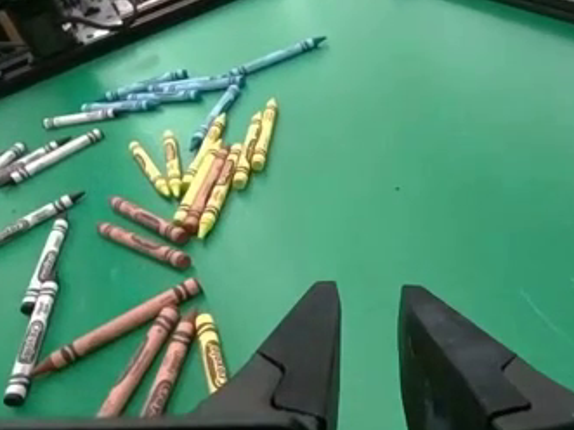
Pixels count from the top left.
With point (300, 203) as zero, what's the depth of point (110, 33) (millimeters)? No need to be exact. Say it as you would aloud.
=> three hundred fifty-five millimetres
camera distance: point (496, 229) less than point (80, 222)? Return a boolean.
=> true
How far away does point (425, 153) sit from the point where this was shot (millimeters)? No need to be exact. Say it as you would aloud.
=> three hundred fifty-four millimetres
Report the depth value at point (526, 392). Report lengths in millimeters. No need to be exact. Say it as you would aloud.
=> sixty-seven millimetres
